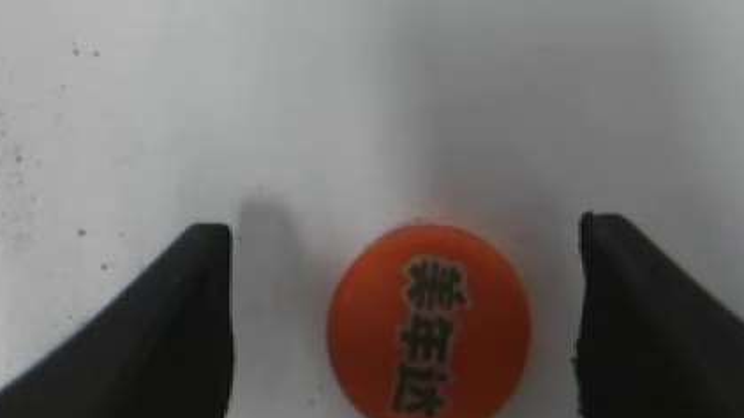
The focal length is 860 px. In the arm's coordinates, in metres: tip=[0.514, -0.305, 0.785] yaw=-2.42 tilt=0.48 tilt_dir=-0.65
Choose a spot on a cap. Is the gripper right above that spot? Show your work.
Cap: at (429, 328)
Going straight down, the gripper lands at: (406, 290)
Error right in the image ≈ 0.003 m
Error up in the image ≈ -0.004 m
Image right, in the arm's axes = (cos(yaw), sin(yaw)) = (cos(-2.42), sin(-2.42)) = (-0.751, -0.661)
Image up, in the arm's axes = (-sin(yaw), cos(yaw)) = (0.661, -0.751)
Move = error right × image right + error up × image up = 0.003 × (-0.751, -0.661) + (-0.004) × (0.661, -0.751) = (-0.005, 0.001) m
Goal = tip + move = (0.514, -0.305) + (-0.005, 0.001) = (0.509, -0.304) m
Length of the move = √((-0.005)² + 0.001²) = 0.005 m
Lined up (within 0.02 m)? 0.005 < 0.02, so yes
